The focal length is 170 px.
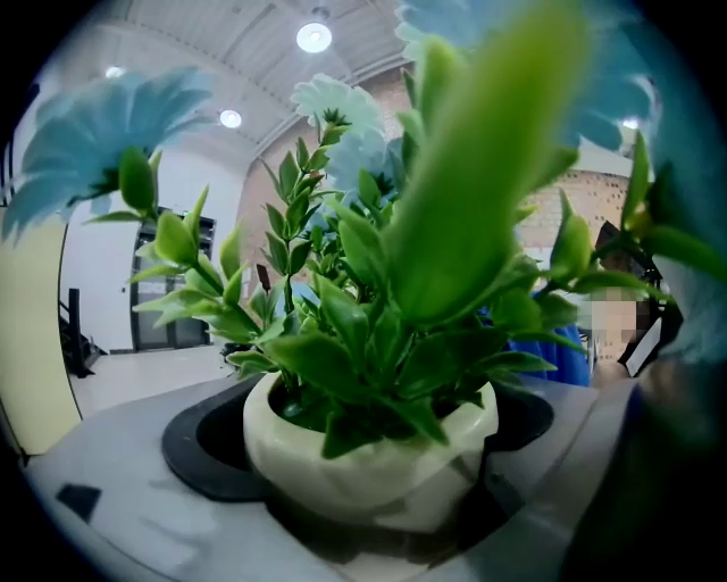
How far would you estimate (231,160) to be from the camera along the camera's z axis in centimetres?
345.0

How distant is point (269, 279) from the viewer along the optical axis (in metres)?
2.76

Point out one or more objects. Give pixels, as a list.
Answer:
- cream flower pot [369,455]

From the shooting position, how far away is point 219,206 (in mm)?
3488

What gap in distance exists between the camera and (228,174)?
3512mm

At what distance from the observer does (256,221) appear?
3.23m

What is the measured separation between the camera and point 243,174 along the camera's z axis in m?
3.89

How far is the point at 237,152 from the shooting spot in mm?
3540

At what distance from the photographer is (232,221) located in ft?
12.64
